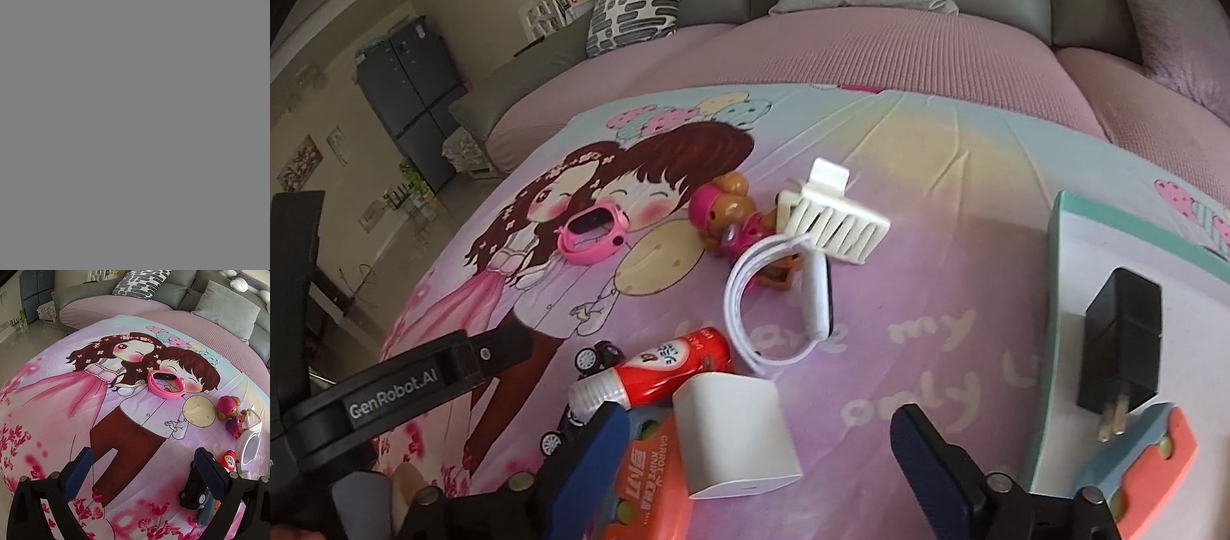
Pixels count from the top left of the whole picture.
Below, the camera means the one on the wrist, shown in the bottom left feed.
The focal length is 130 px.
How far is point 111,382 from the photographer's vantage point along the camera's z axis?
204 mm

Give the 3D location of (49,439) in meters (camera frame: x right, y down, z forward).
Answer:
(-0.117, 0.045, 0.140)

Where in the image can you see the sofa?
(202, 282)

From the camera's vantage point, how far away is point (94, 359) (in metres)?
0.232

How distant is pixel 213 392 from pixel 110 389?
0.619ft

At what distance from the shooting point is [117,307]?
1.799 ft

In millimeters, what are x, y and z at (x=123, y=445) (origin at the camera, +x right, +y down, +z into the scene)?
(-15, 50, 151)

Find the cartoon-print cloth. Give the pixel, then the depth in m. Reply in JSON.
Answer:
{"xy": [64, 403], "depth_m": 0.172}

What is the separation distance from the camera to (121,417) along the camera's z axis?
17.1 cm

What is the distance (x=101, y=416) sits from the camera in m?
0.168

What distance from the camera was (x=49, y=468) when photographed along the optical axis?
0.121m

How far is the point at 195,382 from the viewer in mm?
220

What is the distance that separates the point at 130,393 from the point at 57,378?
139mm

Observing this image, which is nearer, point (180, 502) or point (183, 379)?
point (180, 502)

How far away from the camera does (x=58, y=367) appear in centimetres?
21.4

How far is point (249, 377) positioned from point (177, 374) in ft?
1.059

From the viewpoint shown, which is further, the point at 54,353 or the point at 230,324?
the point at 230,324

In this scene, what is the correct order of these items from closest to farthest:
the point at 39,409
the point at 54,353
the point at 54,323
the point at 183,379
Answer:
the point at 39,409 → the point at 183,379 → the point at 54,353 → the point at 54,323

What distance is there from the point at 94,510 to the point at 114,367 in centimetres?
22.3

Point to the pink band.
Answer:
(165, 385)
